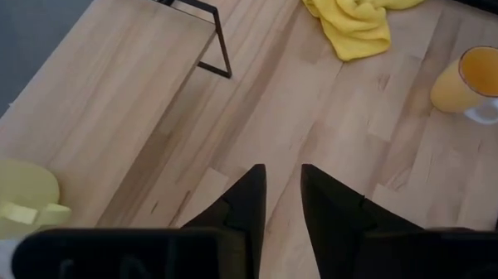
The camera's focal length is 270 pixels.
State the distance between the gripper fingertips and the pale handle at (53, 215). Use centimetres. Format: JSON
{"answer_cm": 30.0}
